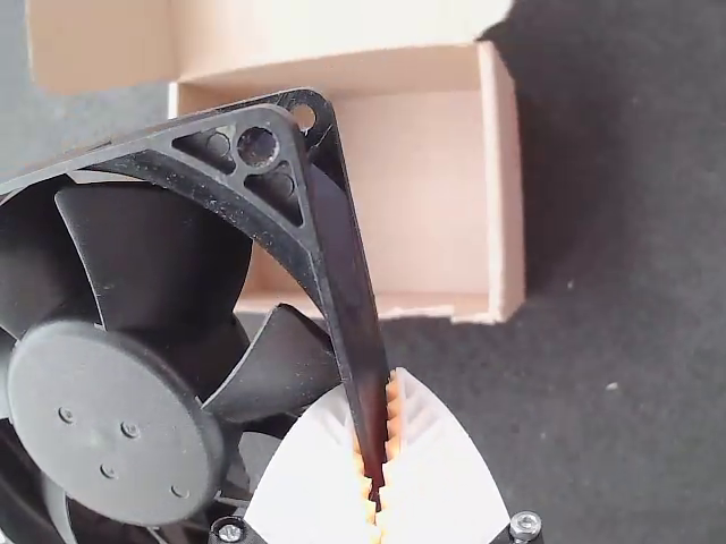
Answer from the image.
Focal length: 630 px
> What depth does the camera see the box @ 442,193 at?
~35.7 centimetres.
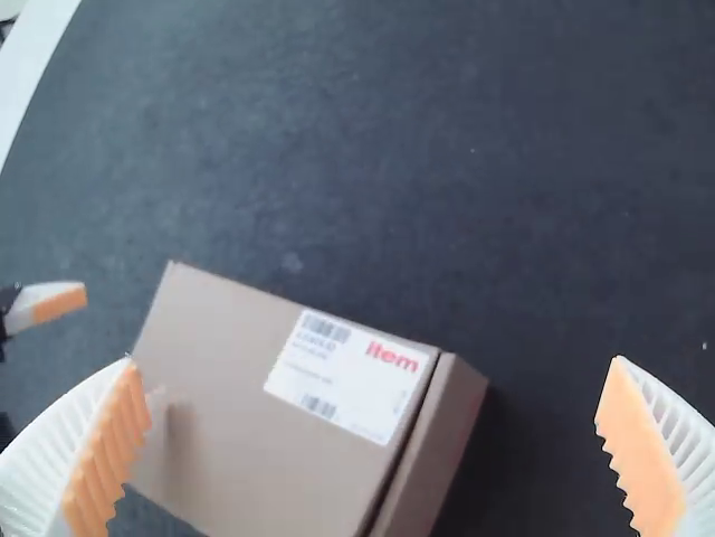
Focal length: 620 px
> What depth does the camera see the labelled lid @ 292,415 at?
~27.8 centimetres.
